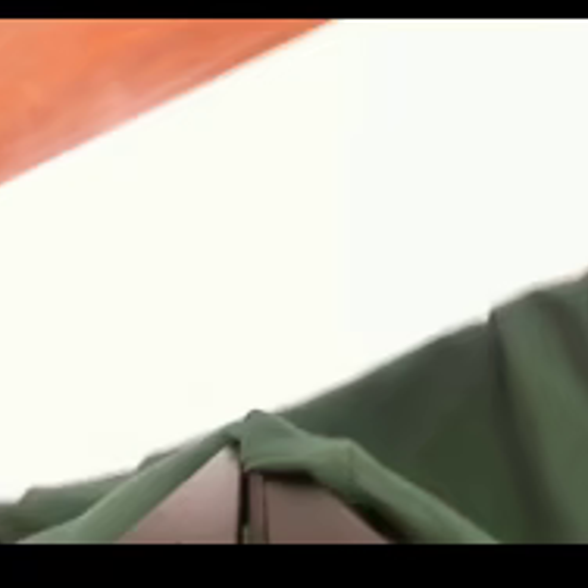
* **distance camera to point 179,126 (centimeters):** 42.3
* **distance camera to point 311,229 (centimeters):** 35.7
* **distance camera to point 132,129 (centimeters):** 44.4
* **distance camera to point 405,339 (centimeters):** 32.6
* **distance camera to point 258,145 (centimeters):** 38.7
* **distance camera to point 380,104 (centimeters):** 34.9
